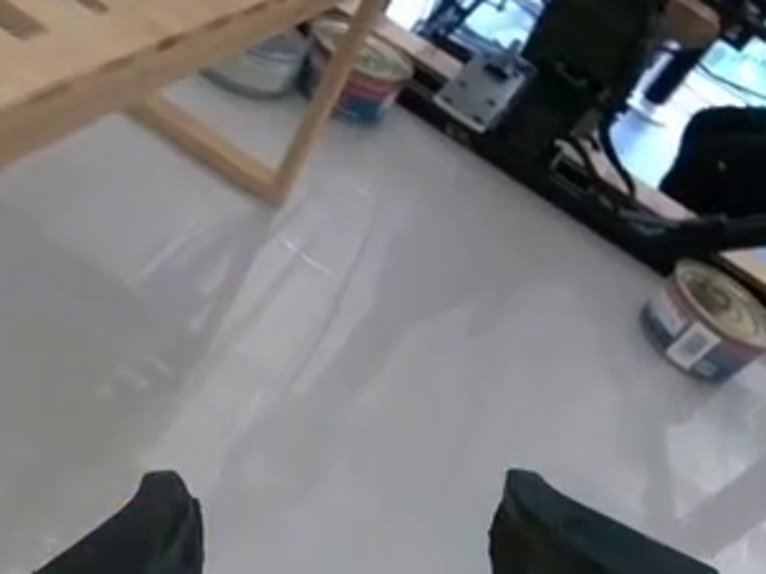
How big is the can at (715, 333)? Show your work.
True size ~ 7.4 cm
Edges: (665, 284), (744, 362)
Apparent size = sqrt((744 - 665)**2 + (362 - 284)**2) = 111 px
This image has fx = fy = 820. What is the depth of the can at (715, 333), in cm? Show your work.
Depth = focal length * true size / apparent size = 820 * 7.4 / 111 = 54.7 cm
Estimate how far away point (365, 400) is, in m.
0.420
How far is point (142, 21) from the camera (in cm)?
18.2
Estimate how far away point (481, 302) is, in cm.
53.0
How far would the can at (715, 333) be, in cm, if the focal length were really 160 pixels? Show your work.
Depth = focal length * true size / apparent size = 160 * 7.4 / 111 = 10.7 cm
